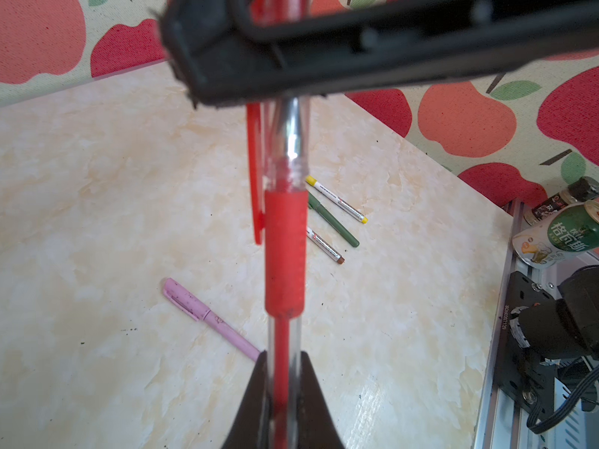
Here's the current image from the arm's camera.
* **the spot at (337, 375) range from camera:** 28.6cm
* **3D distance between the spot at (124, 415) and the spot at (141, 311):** 8.4cm
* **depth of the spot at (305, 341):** 29.3cm
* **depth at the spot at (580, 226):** 40.5cm
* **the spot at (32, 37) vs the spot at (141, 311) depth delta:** 7.8cm
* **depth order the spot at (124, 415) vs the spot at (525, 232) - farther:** The spot at (525, 232)
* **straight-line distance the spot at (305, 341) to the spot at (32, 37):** 54.9cm
